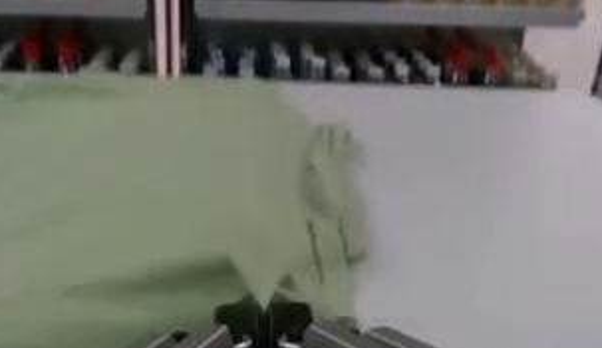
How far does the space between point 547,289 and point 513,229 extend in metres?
0.068

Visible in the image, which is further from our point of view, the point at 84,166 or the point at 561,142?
the point at 561,142

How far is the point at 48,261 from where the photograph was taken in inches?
13.95

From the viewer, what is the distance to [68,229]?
384 millimetres

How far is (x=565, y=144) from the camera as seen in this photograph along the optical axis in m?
0.578

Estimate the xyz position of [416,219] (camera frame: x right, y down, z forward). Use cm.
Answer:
(7.6, 3.1, 43.7)

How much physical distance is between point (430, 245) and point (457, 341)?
9.1 centimetres

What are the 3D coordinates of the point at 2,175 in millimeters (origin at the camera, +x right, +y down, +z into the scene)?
(-204, 1, 444)

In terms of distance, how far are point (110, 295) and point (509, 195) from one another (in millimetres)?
295

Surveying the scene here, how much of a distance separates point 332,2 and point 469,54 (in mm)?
381

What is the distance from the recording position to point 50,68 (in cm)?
148.1

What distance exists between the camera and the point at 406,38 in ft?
5.720

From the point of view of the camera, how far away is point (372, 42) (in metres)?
1.745

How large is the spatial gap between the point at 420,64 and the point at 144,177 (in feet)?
4.061

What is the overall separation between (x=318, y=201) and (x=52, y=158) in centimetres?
19.8

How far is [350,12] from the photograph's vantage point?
145.2cm

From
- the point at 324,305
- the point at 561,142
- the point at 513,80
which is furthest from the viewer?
the point at 513,80

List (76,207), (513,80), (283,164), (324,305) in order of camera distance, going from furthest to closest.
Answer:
(513,80), (283,164), (76,207), (324,305)

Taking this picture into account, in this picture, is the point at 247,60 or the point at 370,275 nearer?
the point at 370,275

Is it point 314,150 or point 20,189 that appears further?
point 314,150

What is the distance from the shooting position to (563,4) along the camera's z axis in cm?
152.8

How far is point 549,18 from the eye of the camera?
1510 mm

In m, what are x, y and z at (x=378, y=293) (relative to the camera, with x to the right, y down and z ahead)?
(0.042, 0.065, 0.356)
